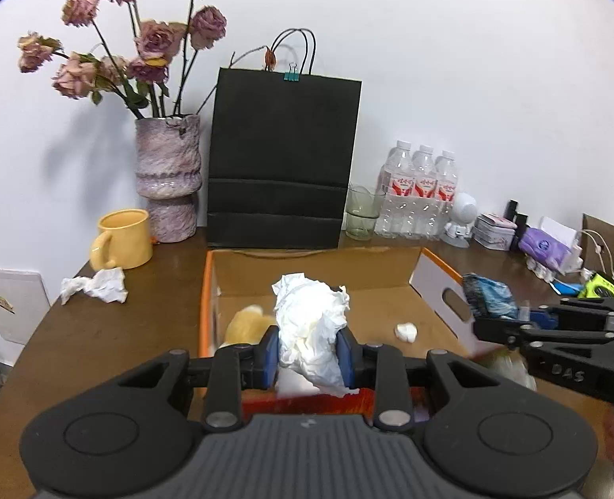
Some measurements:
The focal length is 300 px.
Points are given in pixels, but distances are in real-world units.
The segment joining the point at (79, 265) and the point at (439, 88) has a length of 102.2 cm.
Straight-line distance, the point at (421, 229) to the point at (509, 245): 30.9 cm.
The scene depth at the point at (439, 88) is 58.2 cm.
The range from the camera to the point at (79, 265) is 62.4 cm.
